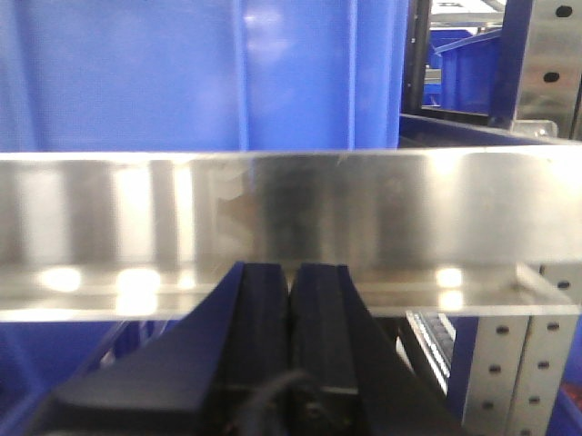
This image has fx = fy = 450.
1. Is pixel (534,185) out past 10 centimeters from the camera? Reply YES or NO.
YES
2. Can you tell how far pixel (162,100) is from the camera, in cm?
approx. 24 centimeters
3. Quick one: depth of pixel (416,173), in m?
approx. 0.24 meters
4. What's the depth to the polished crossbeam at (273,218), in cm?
approx. 24 centimeters
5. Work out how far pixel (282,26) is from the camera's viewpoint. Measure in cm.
approx. 23 centimeters
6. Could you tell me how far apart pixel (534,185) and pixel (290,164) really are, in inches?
approx. 5 inches
